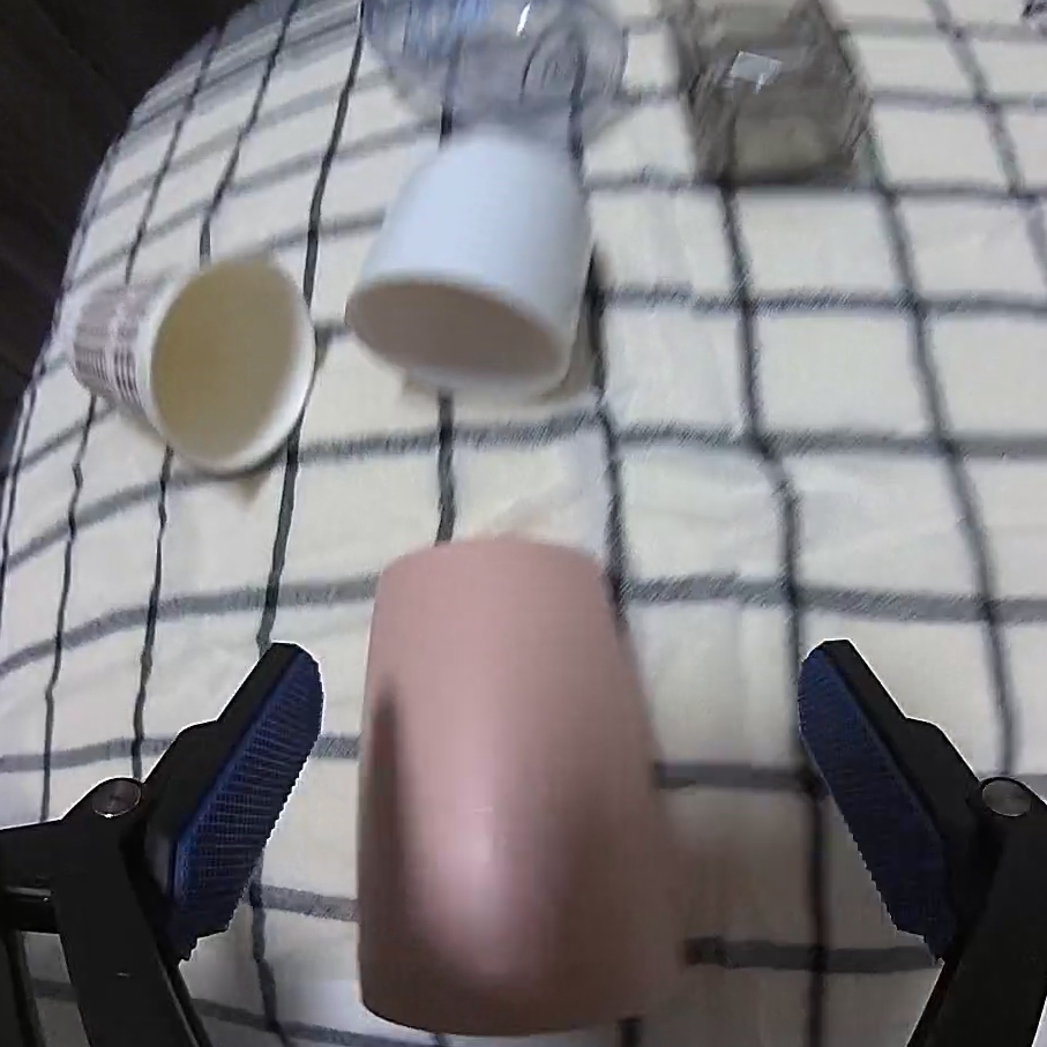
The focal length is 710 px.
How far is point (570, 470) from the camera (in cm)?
21.4
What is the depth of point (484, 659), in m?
0.135
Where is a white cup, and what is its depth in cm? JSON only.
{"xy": [475, 275], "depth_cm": 17.3}
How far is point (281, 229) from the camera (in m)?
0.286
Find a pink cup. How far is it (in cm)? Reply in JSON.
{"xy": [520, 890], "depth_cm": 11.0}
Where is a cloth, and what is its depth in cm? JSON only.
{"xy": [967, 416], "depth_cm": 19.2}
